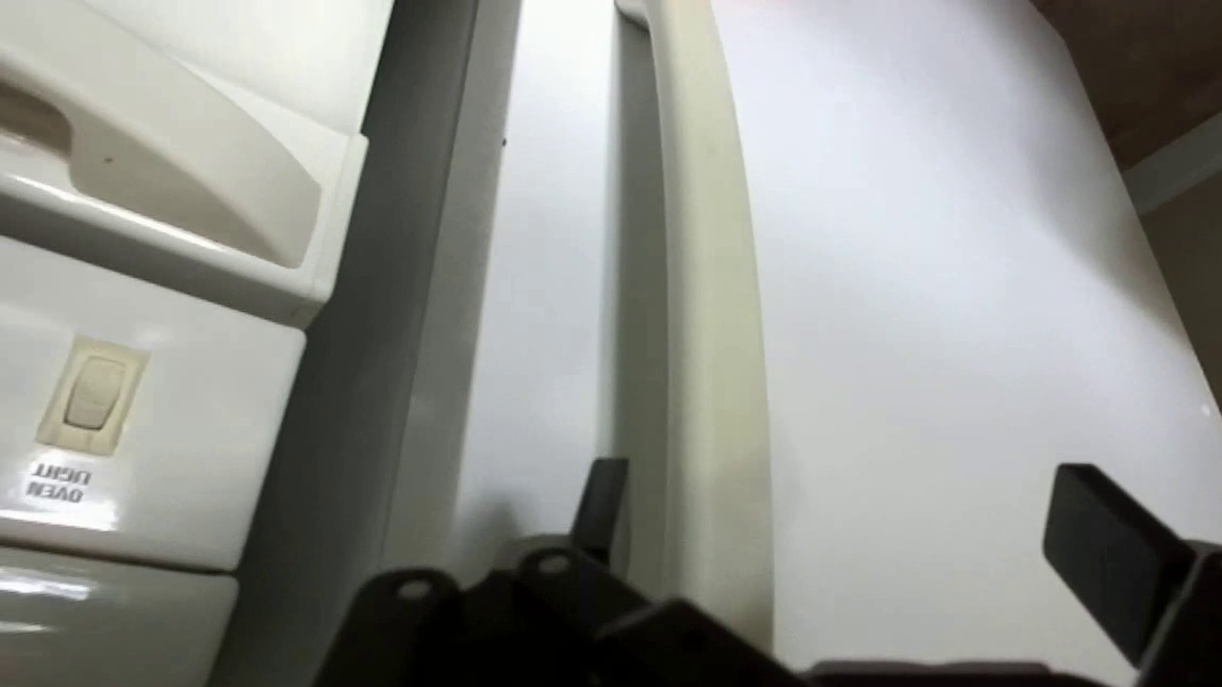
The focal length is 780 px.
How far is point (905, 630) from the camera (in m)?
0.276
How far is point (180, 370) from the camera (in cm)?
22.4
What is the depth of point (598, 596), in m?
0.103
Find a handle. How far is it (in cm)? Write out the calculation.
Position in the image: (172, 156)
Endpoints: (106, 202), (188, 71)
Span in pixels = √((188 - 106)² + (202 - 71)²) = 155 px
Actual span ≈ 4.5 cm
Depth = focal length · actual span / span in pixels = 780 · 4.5 / 155 = 22.6 cm
